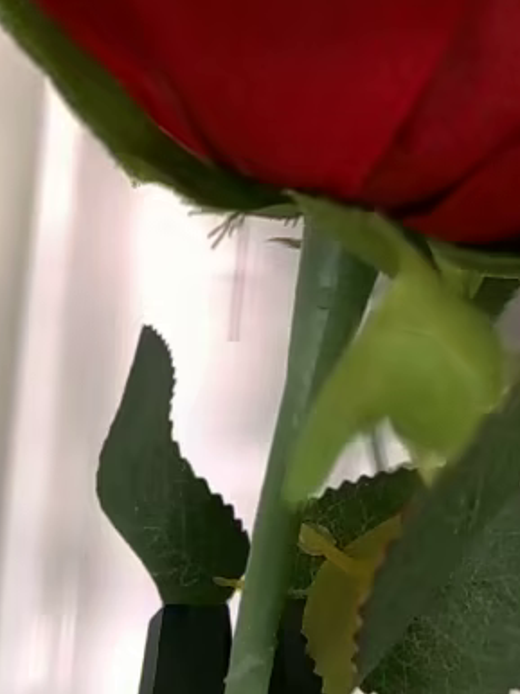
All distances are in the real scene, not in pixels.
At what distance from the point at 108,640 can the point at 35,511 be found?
2.61 inches

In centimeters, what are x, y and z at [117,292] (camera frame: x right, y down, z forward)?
(-5.2, -2.0, 25.6)

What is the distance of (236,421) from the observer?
0.260 metres

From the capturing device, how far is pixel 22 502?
0.765 feet

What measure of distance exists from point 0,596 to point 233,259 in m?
0.153

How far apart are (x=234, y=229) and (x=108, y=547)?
125mm

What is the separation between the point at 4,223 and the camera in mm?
258

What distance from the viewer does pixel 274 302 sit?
0.257 meters

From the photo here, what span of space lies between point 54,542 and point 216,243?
0.394 ft

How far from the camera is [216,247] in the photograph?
254 mm

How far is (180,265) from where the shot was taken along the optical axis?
25.5 cm

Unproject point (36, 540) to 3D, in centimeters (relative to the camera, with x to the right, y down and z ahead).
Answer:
(-7.3, 6.3, 23.5)

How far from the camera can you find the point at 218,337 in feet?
0.845

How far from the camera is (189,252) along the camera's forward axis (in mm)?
255

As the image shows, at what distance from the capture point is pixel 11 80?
0.830 feet

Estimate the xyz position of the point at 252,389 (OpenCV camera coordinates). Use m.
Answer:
(-0.003, 0.015, 0.259)
